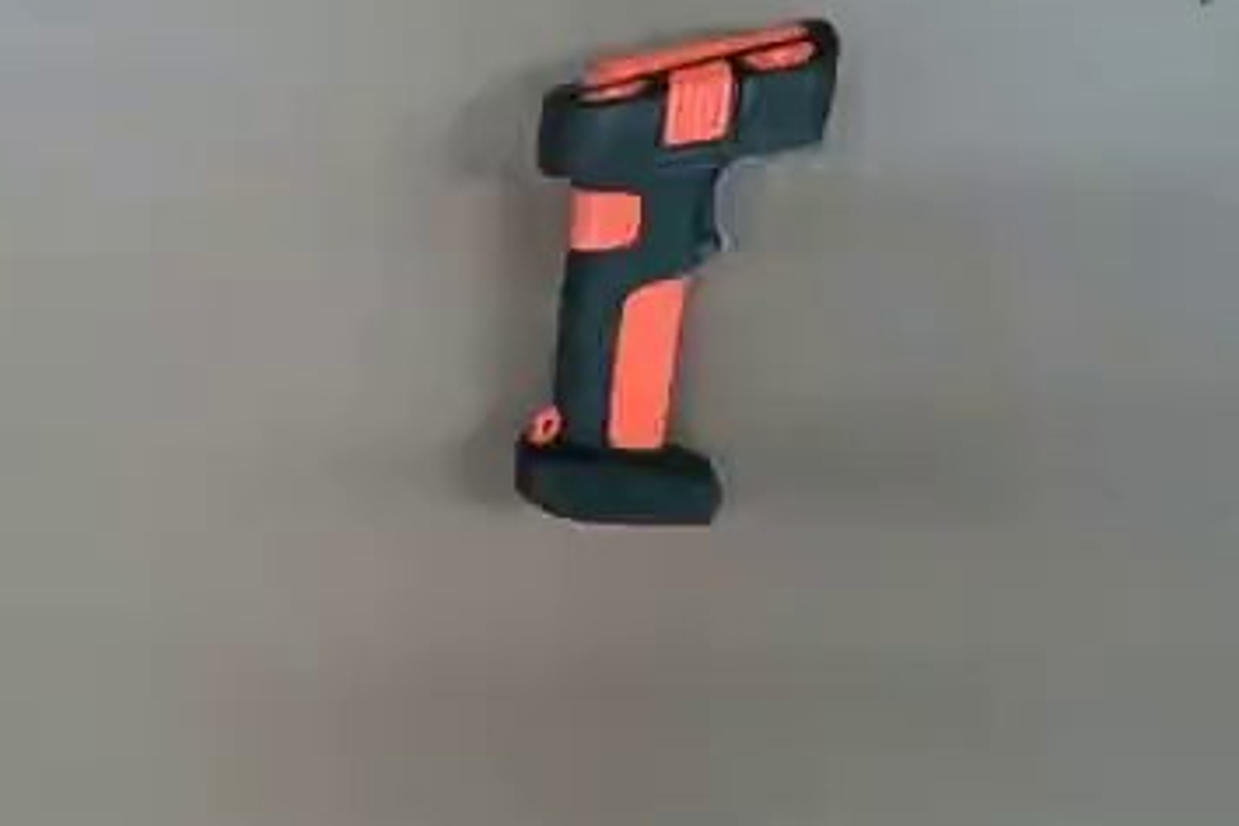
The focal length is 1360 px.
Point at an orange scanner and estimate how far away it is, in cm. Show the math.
Position in the image: (663, 267)
Edge pixels: (659, 524), (691, 38)
Span in pixels = sqrt((691 - 659)^2 + (524 - 38)^2) = 487 px
Physical span: about 17.9 cm
Depth = focal length * physical span / span in pixels = 1360 * 17.9 / 487 = 50.0 cm
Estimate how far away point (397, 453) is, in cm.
53.7
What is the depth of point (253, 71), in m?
0.50
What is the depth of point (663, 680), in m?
0.57
